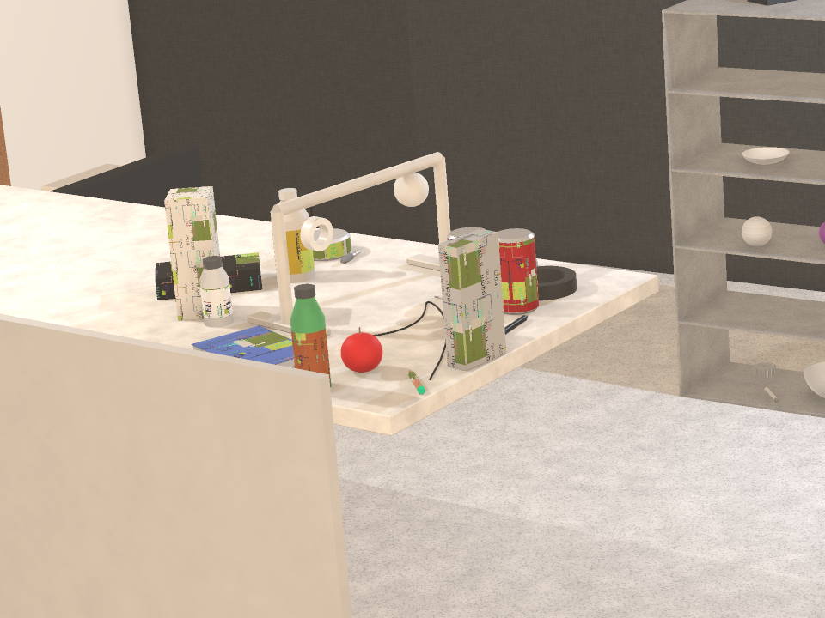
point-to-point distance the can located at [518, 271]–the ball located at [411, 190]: 0.9 feet
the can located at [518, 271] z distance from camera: 11.8 feet
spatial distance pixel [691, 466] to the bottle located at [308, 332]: 6.0 feet
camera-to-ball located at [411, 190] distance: 12.3 feet
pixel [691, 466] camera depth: 16.3 feet
